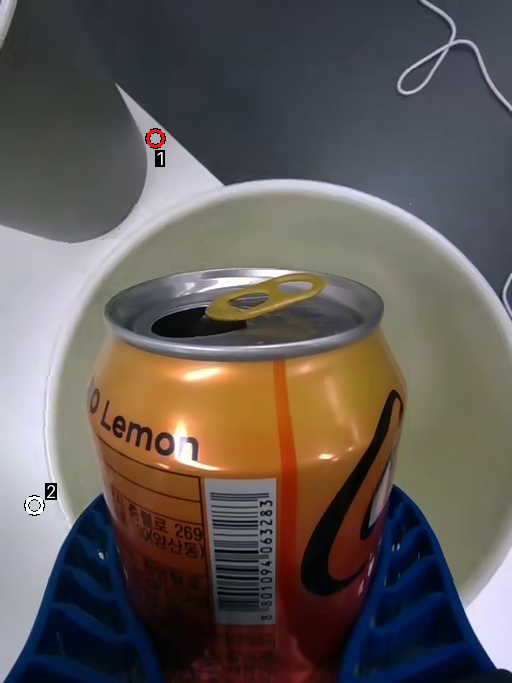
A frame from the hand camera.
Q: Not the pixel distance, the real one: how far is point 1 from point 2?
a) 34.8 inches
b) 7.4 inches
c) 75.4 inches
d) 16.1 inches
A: d) 16.1 inches
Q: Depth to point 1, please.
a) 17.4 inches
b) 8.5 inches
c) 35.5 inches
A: a) 17.4 inches
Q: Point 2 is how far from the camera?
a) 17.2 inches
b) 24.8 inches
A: a) 17.2 inches
